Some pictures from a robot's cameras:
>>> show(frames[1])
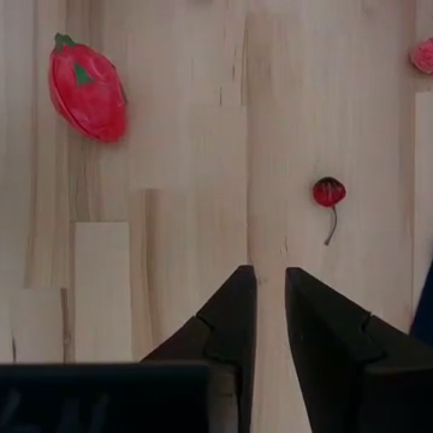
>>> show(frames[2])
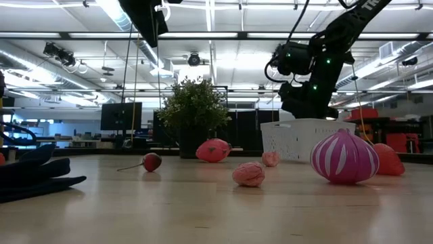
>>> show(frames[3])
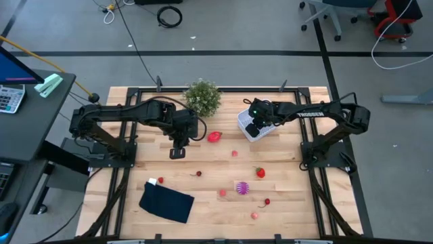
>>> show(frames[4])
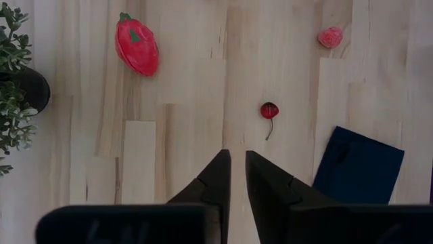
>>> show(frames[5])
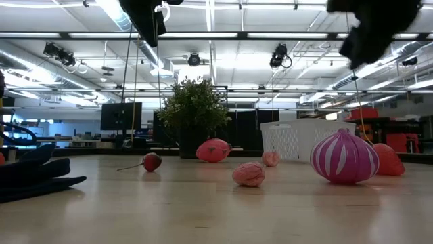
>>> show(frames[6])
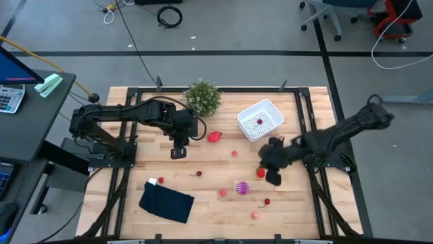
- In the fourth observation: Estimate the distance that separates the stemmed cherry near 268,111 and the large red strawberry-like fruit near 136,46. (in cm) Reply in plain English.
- The direct distance between the stemmed cherry near 268,111 and the large red strawberry-like fruit near 136,46 works out to 18.6cm.
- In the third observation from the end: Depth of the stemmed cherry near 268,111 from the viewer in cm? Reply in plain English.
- The stemmed cherry near 268,111 appears at a camera distance of 30.0cm.
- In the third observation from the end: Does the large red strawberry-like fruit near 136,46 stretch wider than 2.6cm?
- yes
